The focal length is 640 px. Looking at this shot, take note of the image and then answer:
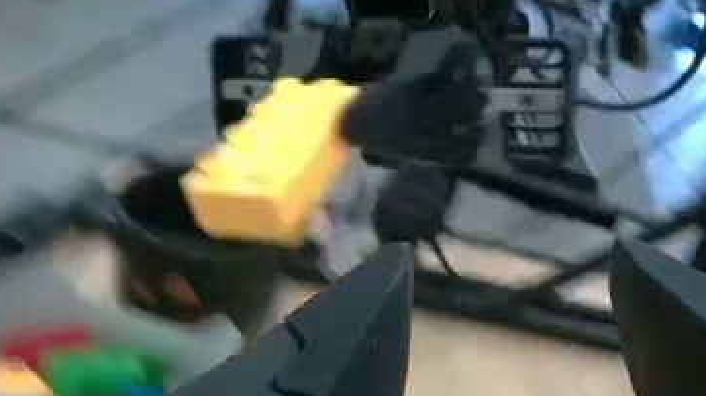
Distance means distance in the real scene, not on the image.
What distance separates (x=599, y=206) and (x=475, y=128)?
0.797m

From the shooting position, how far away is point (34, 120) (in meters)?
2.715

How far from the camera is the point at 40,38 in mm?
3491

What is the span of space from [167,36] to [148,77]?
0.715 meters

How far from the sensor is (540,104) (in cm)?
29.9

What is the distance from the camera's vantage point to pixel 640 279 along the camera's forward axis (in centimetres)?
8.7

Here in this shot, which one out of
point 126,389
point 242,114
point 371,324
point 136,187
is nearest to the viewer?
point 371,324

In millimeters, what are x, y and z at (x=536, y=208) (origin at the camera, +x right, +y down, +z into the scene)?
(312, 19, 1049)

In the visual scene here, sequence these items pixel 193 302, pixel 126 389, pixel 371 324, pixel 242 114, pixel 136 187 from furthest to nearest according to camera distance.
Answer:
pixel 136 187 > pixel 193 302 > pixel 126 389 > pixel 242 114 > pixel 371 324

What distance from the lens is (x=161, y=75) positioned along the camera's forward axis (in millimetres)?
3426

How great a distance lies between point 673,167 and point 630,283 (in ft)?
13.849

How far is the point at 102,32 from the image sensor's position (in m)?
3.765

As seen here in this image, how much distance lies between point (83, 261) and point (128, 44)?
10.797ft

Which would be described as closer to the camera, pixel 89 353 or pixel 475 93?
pixel 475 93

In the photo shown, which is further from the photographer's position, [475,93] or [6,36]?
[6,36]

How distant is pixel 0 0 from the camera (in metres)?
3.820

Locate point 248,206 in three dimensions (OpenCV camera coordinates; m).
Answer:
(-0.032, 0.002, 0.209)

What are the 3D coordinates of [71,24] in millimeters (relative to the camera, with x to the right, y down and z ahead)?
(-1563, -986, 3773)

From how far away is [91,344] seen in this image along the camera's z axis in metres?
0.576

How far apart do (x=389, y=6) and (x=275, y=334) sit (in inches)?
10.55

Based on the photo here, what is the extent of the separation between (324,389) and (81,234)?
0.746 meters

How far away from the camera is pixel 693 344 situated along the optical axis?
72 millimetres
